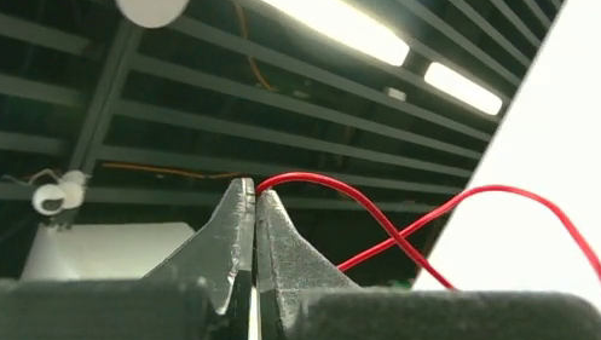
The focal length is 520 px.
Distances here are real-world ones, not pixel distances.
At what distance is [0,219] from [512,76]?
299.2cm

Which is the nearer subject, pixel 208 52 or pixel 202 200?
pixel 208 52

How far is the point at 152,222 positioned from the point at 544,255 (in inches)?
59.47

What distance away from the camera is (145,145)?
172.1 centimetres

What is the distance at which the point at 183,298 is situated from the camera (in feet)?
0.13

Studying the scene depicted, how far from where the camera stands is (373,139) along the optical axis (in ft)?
8.75

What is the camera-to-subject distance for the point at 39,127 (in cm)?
136.6

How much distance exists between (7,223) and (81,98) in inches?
17.08

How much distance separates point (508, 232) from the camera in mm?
641

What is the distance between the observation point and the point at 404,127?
2.76 m

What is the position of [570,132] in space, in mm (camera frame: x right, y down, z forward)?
(302, -43, 608)

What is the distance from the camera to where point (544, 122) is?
62.3cm

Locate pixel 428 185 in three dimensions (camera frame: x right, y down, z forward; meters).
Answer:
(0.759, 0.088, 3.211)

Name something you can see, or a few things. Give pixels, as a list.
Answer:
- thin red cable (512, 189)

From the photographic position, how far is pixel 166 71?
1.52 m

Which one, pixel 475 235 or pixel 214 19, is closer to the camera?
pixel 475 235

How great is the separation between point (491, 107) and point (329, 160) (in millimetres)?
1362
